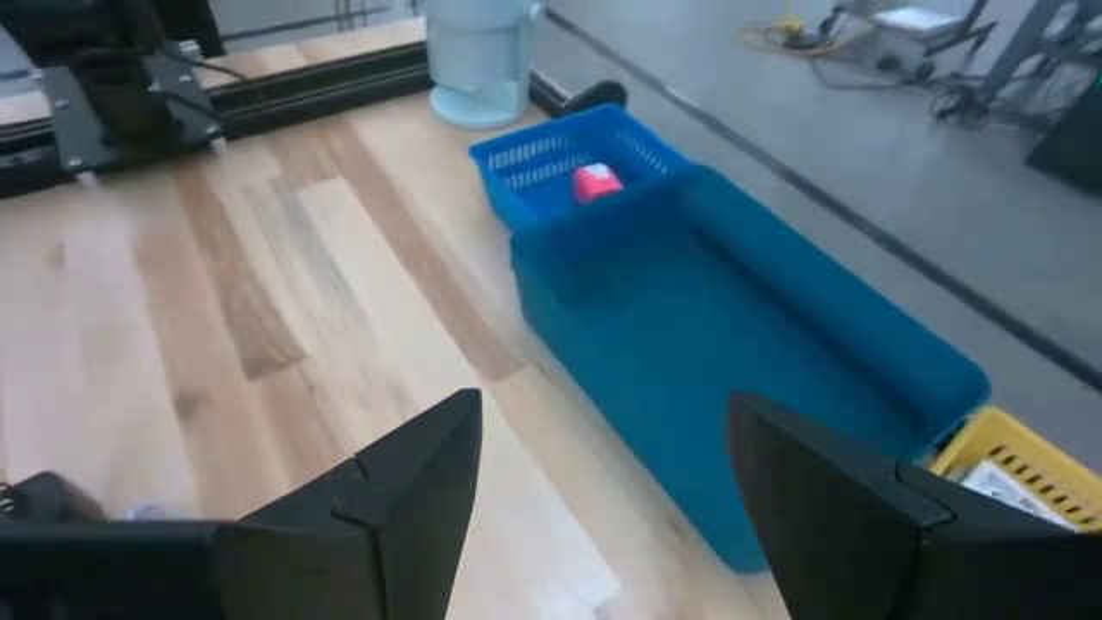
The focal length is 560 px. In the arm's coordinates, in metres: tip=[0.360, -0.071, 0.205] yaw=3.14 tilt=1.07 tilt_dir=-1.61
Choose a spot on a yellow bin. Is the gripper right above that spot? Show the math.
Yellow bin: pixel (996, 440)
Going straight down, the gripper lands: below the image
Gap right in the image ≈ 0.255 m
Gap up in the image ≈ 0.092 m
Image right, in the arm's axes = (cos(yaw), sin(yaw)) = (cos(3.14), sin(3.14)) = (-1.000, 0.002)
Image up, in the arm's axes = (-sin(yaw), cos(yaw)) = (-0.002, -1.000)
Move = gap right × image right + gap up × image up = 0.255 × (-1.000, 0.002) + 0.092 × (-0.002, -1.000) = (-0.255, -0.091) m
Target = tip + move = (0.360, -0.071) + (-0.255, -0.091) = (0.105, -0.162) m
Distance to move = √((-0.255)² + (-0.091)²) = 0.271 m
Lined up (within 0.02 m)? 0.271 ≥ 0.02, so no
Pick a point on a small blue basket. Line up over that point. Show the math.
Small blue basket: pixel (529, 161)
Going straight down, the gripper lands: below the image
Gap right in the image ≈ -0.018 m
Gap up in the image ≈ 0.363 m
Image right, in the arm's axes = (cos(yaw), sin(yaw)) = (cos(3.14), sin(3.14)) = (-1.000, 0.002)
Image up, in the arm's axes = (-sin(yaw), cos(yaw)) = (-0.002, -1.000)
Move = gap right × image right + gap up × image up = -0.018 × (-1.000, 0.002) + 0.363 × (-0.002, -1.000) = (0.017, -0.363) m
Target = tip + move = (0.360, -0.071) + (0.017, -0.363) = (0.377, -0.434) m
Distance to move = √(0.017² + (-0.363)²) = 0.363 m
Lined up before the move (within 0.02 m)? 0.363 ≥ 0.02, so no
